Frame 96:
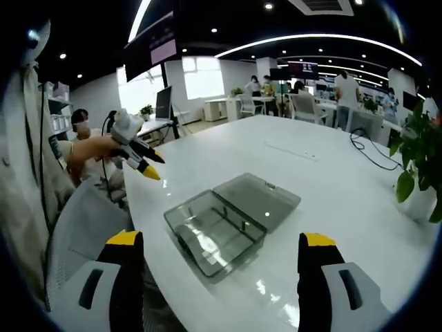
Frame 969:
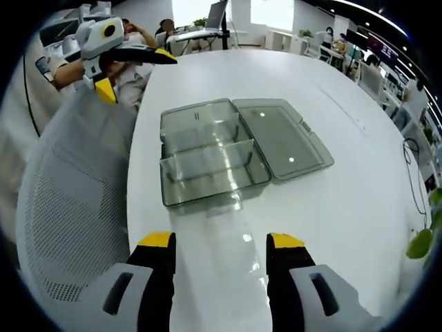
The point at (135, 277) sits 0.045 m from the camera.
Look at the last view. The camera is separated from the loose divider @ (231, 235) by 0.156 m.
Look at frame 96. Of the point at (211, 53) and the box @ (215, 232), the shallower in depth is the box @ (215, 232).
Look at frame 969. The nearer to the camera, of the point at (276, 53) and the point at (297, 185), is the point at (297, 185).
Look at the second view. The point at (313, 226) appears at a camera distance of 0.153 m.
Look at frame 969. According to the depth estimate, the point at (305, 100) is 0.305 m from the camera.
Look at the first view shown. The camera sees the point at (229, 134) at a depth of 0.779 m.
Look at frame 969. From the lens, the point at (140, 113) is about 0.296 m away.
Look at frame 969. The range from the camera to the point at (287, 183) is 0.189 m.
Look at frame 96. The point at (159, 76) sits 3.720 m from the camera.
